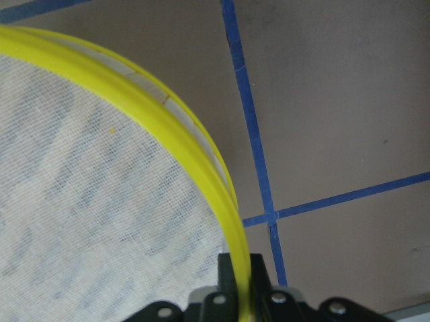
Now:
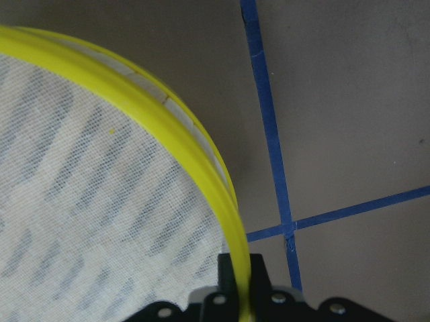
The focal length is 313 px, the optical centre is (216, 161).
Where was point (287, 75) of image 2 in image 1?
[266, 86]
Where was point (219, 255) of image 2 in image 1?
moved
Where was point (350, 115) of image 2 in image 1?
[321, 119]
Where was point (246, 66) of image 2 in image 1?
[232, 79]
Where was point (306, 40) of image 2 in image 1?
[281, 57]
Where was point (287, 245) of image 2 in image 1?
[271, 232]
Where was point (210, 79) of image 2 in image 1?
[201, 89]
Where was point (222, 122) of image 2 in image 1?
[212, 125]
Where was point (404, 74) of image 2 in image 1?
[366, 84]
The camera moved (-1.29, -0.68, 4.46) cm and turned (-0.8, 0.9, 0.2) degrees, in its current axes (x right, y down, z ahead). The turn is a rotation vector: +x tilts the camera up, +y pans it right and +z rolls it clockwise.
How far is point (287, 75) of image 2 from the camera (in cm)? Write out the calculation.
In image 1: (266, 86)
Lens distortion: small
With the camera's turn undone = (266, 86) rotated by (0.8, -0.9, -0.2) degrees = (261, 81)
Disparity in x = 261 − 287 = -26 px
Pixels from centre = 261 − 216 = 45 px
Depth = (focal length × move right − pixels from centre × move ahead) ÷ disparity = (313 × (-1.29) − 45 × 4.46) ÷ (-26) = (-403.77 − 200.7) ÷ (-26) = -604.47 ÷ (-26) = 23.2 cm
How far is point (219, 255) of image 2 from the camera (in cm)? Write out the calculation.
In image 1: it moved, so can't triangulate
Depth by eye ≈ 15.7 cm
